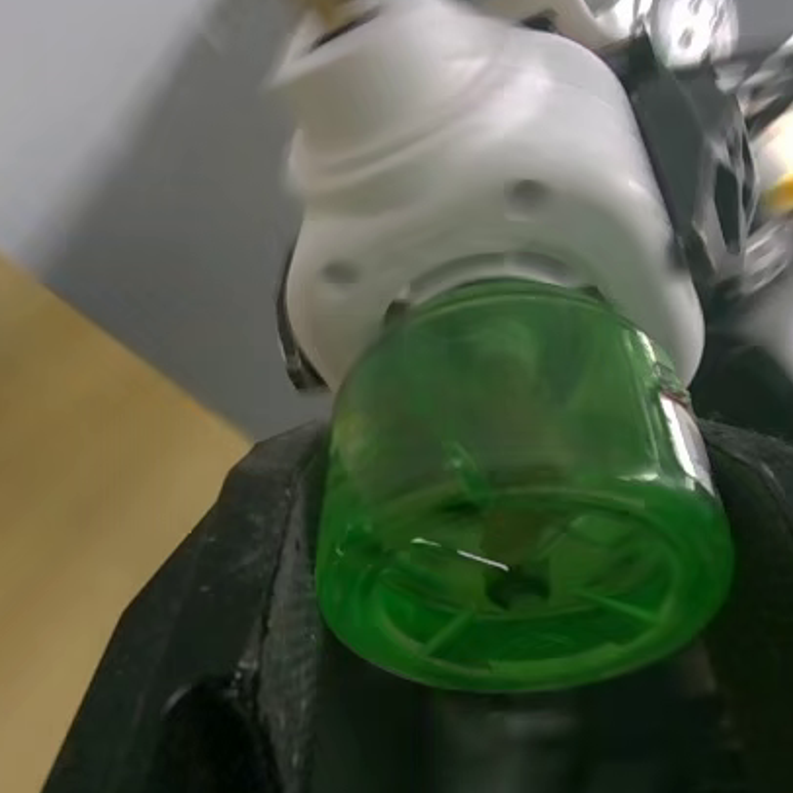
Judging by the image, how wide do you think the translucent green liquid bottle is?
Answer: 4.0 cm.
